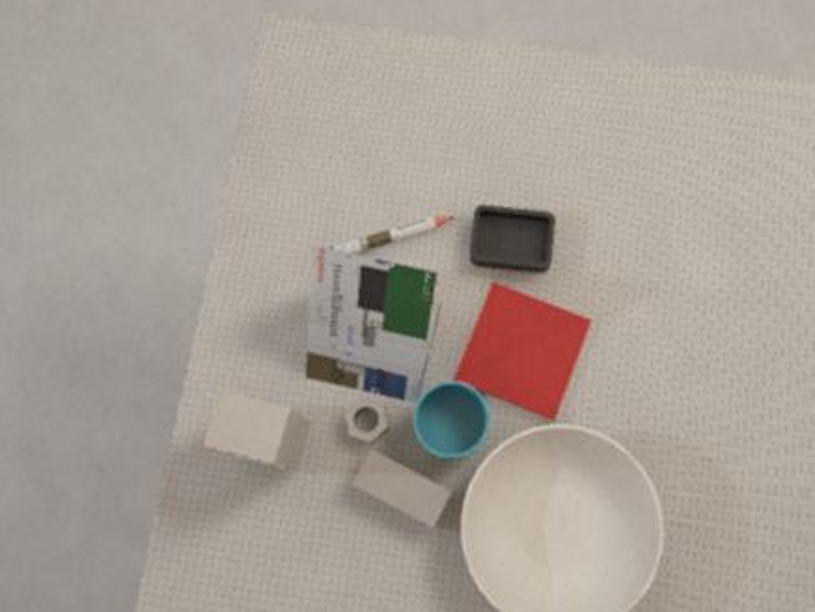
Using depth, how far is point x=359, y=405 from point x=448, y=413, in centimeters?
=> Roughly 9cm.
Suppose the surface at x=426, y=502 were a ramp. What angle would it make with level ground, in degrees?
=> Roughly 0 degrees.
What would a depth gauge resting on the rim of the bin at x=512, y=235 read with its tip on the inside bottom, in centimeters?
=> Roughly 2cm.
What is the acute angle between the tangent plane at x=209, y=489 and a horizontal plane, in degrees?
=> Roughly 0 degrees.
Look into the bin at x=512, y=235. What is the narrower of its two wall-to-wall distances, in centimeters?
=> Roughly 5cm.
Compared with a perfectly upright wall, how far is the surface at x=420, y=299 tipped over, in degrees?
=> Roughly 36 degrees.
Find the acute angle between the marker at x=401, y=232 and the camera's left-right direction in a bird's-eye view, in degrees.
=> Roughly 17 degrees.
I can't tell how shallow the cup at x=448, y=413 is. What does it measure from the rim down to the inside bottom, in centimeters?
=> Roughly 5cm.
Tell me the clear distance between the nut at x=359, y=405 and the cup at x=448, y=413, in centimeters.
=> Roughly 3cm.
